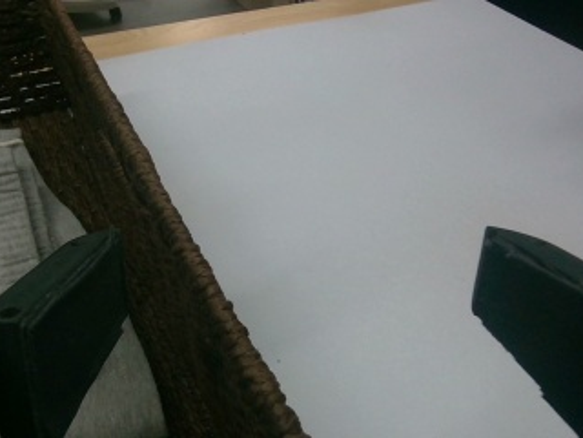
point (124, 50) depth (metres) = 0.444
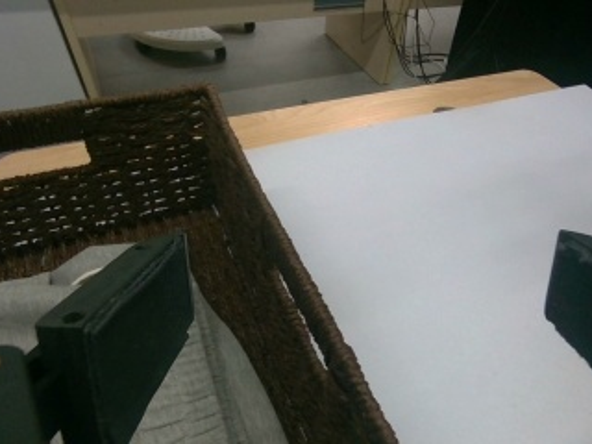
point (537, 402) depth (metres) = 0.268
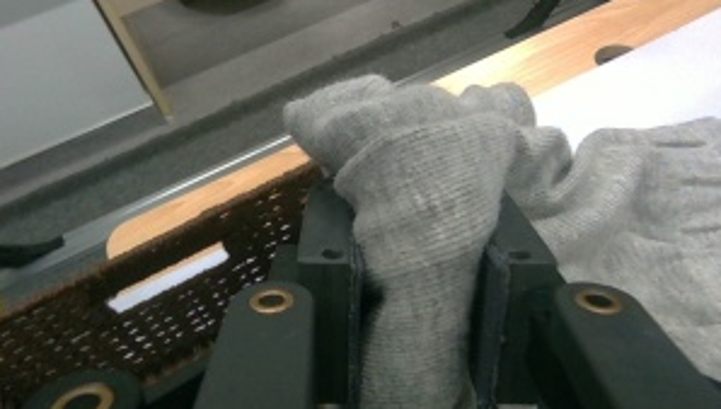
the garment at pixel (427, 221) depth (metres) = 0.082
